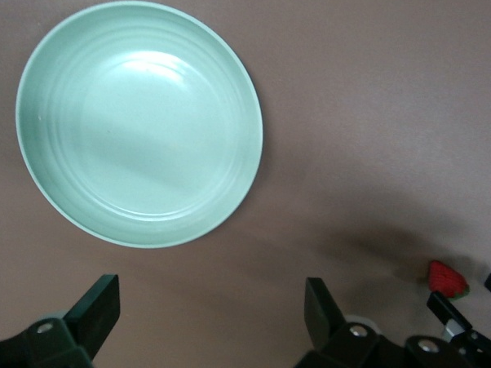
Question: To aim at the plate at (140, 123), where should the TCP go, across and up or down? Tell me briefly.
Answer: Translate 70 millimeters left and 97 millimeters up.

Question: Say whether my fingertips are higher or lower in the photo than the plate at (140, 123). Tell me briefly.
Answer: In the photo, the fingertips appear lower than the plate at (140, 123).

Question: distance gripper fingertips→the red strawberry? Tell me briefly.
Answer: About 251 millimeters from the red strawberry.

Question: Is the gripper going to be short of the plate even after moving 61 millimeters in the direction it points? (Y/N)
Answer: Y

